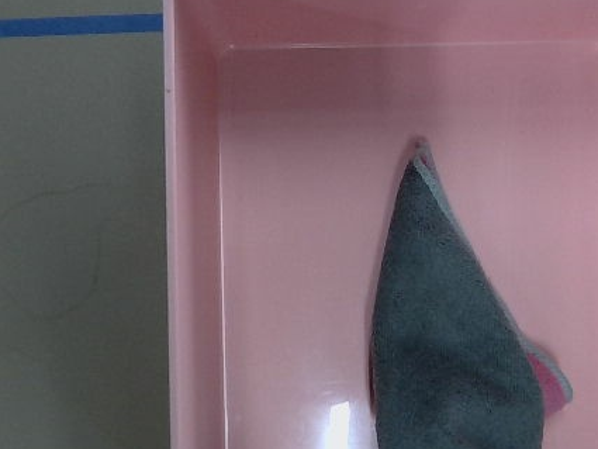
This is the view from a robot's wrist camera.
dark grey cloth in view: yes
pixel (x=324, y=218) distance to camera: 36.4 centimetres
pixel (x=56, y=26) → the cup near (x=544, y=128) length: cup not visible
